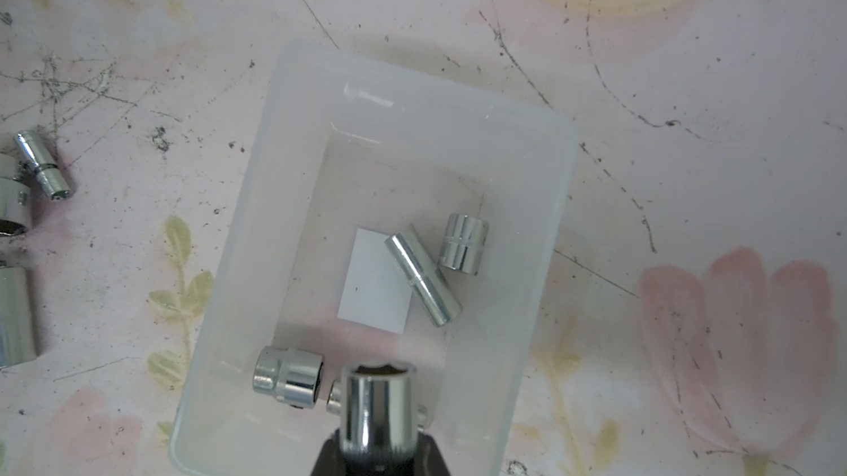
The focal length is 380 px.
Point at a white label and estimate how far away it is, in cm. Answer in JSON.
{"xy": [374, 286], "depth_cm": 19.9}
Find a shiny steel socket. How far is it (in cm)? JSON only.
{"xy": [377, 407], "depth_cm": 8.1}
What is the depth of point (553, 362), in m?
0.198
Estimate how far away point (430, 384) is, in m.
0.197
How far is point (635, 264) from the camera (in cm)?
20.1
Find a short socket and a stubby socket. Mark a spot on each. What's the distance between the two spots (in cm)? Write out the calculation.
Short socket: pixel (465, 241), depth ~ 18.4 cm
Stubby socket: pixel (290, 382), depth ~ 17.3 cm
Offset across the image ~ 10.2 cm
Depth offset = 18.4 - 17.3 = 1.1 cm
Total distance = sqrt(offset across the image**2 + depth offset**2) = sqrt(10.2**2 + 1.1**2) = 10.3 cm
